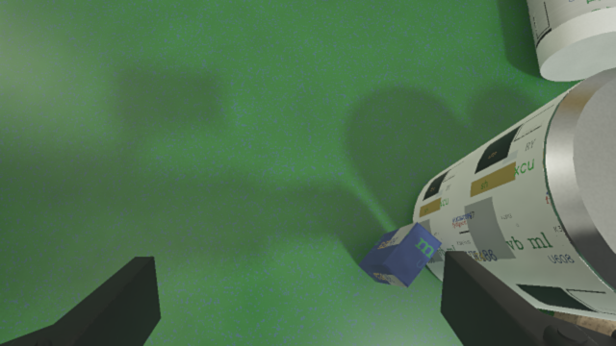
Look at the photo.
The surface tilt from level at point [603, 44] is 90 deg.
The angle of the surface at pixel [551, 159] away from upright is 45 deg.
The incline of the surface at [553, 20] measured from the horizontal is 75 deg.
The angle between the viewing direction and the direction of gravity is 16 deg.
